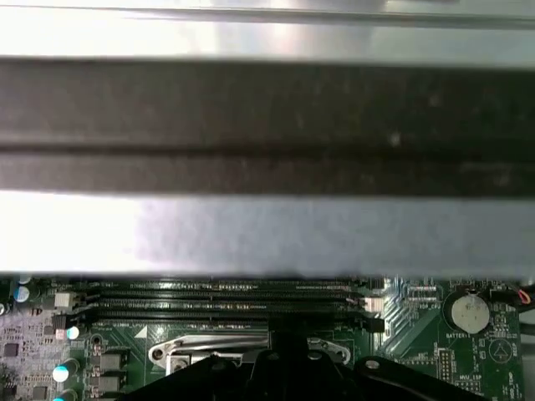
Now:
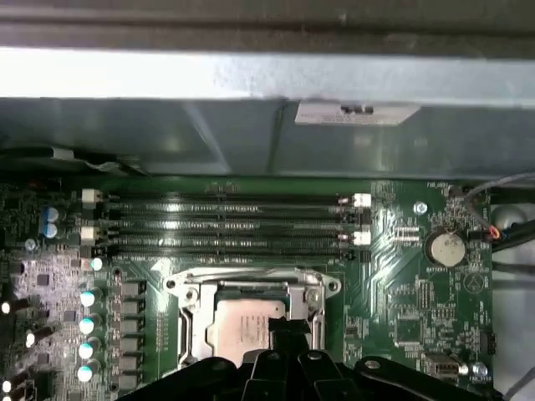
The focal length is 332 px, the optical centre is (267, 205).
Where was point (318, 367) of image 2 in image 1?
on the gripper
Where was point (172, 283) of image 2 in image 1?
[159, 353]
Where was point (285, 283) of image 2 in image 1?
hidden
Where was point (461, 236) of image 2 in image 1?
[484, 299]
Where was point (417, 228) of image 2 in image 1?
[434, 287]
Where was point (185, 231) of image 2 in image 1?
[174, 294]
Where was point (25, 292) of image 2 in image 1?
out of view
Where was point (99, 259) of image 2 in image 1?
[75, 328]
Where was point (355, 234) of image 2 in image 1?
[366, 299]
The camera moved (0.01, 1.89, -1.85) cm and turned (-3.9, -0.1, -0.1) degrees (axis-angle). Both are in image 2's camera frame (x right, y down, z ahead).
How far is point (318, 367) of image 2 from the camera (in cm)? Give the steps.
In image 1: it moves with the camera, so can't triangulate
Depth ≈ 10.4 cm
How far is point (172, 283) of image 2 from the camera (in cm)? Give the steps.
In image 1: (159, 353)
Lens distortion: small
Corrected for the turn = (159, 353) rotated by (3.9, 0.1, 0.1) degrees = (162, 326)
Shift in y = 326 - 283 = 43 px
Pixels from centre = 326 - 205 = 121 px
Depth = (focal length × move down - pixels from centre × move ahead) / shift = (332 × 1.89 - 121 × (-1.85)) / 43 = (627.48 - (-223.85)) / 43 = 851.33 / 43 = 19.8 cm
